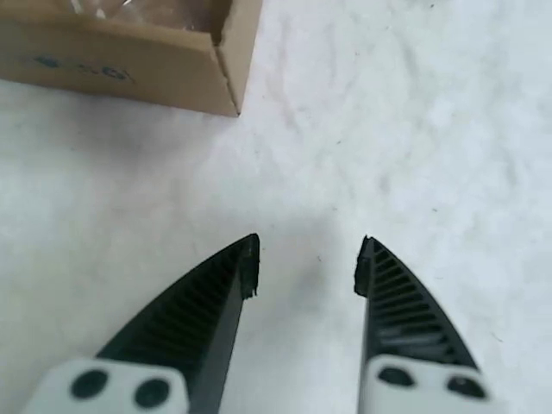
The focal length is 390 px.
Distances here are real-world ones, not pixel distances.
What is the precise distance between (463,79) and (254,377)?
0.473 ft

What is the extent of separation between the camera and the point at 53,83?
6.21 inches

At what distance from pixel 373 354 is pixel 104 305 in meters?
0.115

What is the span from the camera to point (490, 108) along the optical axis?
6.21 inches

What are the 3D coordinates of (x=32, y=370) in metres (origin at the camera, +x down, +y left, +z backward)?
(0.064, 0.098, -0.152)

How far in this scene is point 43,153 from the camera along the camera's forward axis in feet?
0.539

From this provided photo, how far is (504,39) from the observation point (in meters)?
0.161

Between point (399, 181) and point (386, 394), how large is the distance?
0.099 m

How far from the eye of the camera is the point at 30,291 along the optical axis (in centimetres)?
15.7

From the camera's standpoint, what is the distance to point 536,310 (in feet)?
0.482

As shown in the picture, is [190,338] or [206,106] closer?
[190,338]

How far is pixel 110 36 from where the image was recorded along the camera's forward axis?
10.6 cm

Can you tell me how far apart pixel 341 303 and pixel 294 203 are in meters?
0.043

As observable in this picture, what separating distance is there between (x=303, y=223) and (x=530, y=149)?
9.5 cm

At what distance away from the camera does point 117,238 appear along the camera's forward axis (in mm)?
158

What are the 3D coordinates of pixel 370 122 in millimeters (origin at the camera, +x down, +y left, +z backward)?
(-35, -36, -159)

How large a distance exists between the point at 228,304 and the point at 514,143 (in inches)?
5.10

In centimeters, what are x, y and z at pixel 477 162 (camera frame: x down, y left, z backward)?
(-1.8, -7.7, -15.5)

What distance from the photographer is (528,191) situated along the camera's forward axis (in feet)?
0.502

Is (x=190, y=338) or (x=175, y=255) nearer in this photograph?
(x=190, y=338)

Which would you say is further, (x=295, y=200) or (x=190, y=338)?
(x=295, y=200)
